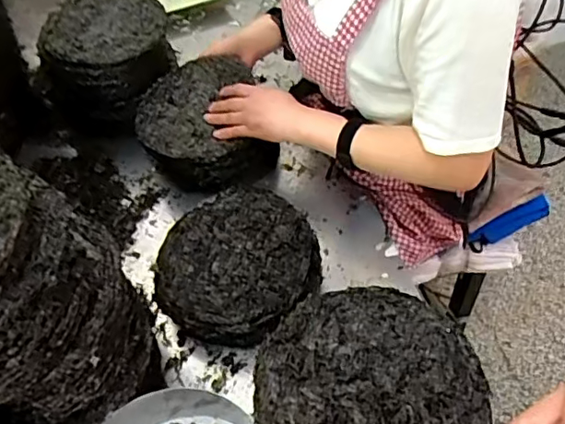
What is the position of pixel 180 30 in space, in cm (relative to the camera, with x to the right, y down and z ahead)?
(-21.3, -37.8, 113.4)

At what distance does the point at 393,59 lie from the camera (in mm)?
646

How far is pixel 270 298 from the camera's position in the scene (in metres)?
0.648

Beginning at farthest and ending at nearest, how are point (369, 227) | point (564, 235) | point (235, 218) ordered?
point (564, 235) > point (369, 227) > point (235, 218)

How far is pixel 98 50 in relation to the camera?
84.0 cm

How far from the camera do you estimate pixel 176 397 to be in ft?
2.176

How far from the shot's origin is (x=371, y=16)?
0.618 metres

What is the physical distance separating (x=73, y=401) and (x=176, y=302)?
0.546 feet

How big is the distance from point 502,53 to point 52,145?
2.415 ft

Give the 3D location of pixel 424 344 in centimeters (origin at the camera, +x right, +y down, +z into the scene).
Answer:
(12.9, 12.0, 49.4)

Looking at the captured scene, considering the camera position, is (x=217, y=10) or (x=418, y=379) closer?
(x=418, y=379)

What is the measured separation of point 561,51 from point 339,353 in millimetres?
2177

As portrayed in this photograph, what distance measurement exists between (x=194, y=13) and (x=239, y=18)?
0.096m

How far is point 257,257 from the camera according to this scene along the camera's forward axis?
0.693m

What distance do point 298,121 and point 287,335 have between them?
352 mm

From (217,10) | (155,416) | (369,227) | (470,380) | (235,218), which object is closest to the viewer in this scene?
(470,380)

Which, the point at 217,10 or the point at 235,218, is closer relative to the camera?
the point at 235,218

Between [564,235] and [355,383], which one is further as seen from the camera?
[564,235]

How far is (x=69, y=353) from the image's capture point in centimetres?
49.0

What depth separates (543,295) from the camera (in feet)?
4.792

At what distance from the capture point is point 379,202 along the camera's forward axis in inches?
32.61

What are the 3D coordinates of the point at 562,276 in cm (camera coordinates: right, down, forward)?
(77.0, 17.9, 149.5)

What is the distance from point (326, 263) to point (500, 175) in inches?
15.05
